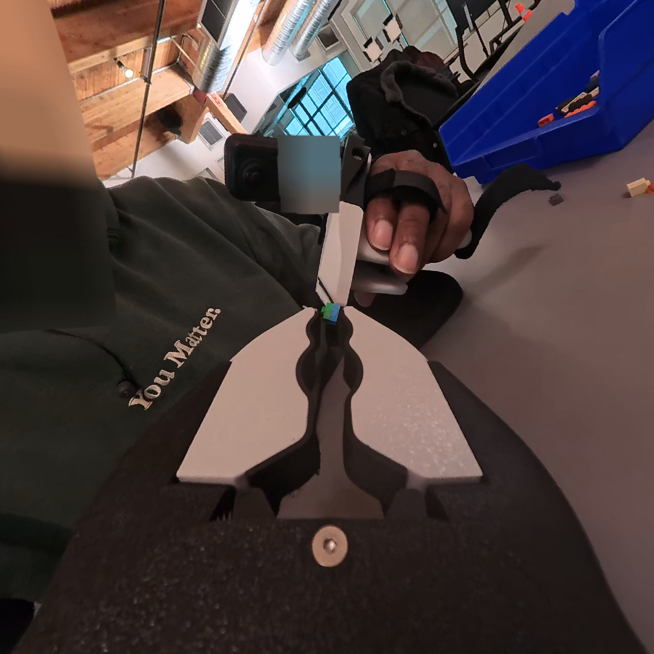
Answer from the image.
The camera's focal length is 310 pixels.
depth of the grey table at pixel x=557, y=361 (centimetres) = 18.6
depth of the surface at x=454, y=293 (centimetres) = 29.2
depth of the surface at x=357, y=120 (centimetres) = 118.9
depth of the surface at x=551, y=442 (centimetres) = 15.7
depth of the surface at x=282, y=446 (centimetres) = 6.9
